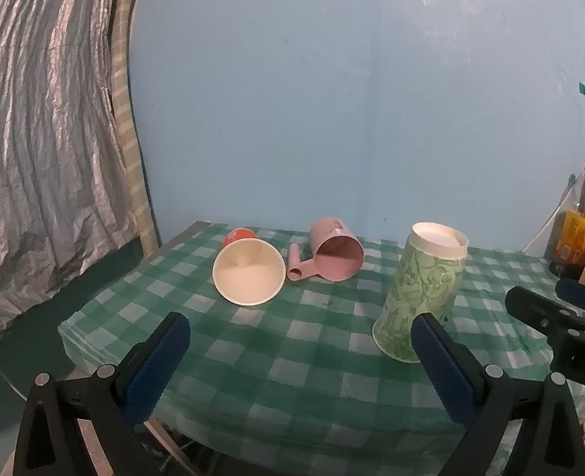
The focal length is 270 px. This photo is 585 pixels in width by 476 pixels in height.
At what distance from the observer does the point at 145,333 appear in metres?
0.259

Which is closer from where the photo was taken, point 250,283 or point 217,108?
point 250,283

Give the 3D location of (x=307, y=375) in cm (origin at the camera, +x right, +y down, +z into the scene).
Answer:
(1.3, 13.1, 23.1)

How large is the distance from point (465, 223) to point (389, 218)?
17.6cm

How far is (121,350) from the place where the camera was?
0.228m

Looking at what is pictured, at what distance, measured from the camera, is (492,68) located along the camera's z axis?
338 millimetres

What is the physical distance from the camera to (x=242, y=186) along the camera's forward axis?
1.774 ft

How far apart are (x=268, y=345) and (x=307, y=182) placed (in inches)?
13.27

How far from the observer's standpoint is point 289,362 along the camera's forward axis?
0.246m

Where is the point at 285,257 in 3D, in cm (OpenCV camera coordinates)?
(-1.2, 3.3, 45.1)

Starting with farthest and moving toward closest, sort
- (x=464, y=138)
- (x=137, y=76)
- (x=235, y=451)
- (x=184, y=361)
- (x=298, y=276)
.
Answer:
(x=137, y=76)
(x=464, y=138)
(x=298, y=276)
(x=184, y=361)
(x=235, y=451)

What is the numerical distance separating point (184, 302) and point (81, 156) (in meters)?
0.397

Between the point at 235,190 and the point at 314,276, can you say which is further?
the point at 235,190

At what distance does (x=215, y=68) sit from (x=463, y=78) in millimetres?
494

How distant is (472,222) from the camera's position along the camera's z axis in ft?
1.573

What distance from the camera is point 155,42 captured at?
0.436 m

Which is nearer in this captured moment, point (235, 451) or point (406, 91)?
point (235, 451)

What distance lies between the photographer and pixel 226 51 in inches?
17.01

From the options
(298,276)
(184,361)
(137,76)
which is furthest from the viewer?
(137,76)

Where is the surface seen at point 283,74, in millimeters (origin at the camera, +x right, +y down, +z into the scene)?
(-19, -308, 437)

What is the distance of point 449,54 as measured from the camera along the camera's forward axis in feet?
1.161

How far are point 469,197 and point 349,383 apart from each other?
45.1cm

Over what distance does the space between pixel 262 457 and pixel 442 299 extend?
0.204 m
